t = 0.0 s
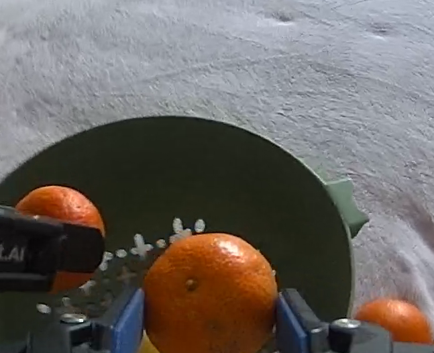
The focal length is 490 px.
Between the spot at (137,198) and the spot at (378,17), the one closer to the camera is the spot at (137,198).
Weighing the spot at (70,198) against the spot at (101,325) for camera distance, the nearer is the spot at (101,325).
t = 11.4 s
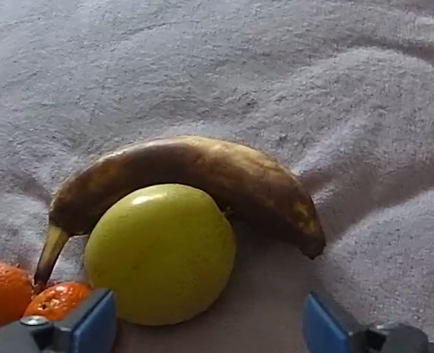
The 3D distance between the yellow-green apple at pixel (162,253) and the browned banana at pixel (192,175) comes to 4.7 cm.
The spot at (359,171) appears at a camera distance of 25.1 cm.
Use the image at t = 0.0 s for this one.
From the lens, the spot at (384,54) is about 44.8 cm away.
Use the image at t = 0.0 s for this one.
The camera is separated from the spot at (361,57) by 44.7 cm.
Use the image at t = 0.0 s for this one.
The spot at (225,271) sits 13.6 cm from the camera.
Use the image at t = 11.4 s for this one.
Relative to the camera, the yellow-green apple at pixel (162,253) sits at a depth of 21.5 cm.
